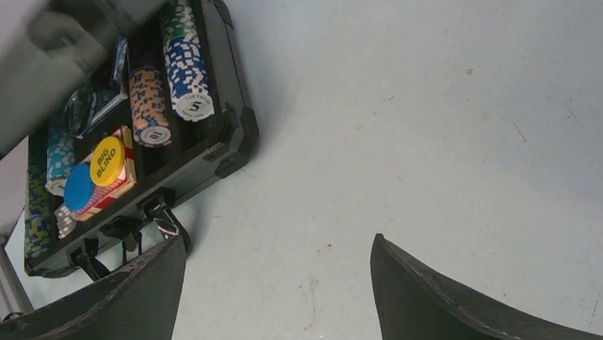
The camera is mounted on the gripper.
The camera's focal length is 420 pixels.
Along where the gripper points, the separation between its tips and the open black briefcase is 0.18 metres.
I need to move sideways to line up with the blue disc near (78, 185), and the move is 0.21 metres to the left.
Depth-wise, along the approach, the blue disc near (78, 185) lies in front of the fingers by 0.20 metres.
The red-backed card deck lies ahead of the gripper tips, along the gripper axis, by 0.18 metres.
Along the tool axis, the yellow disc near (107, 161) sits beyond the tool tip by 0.20 metres.
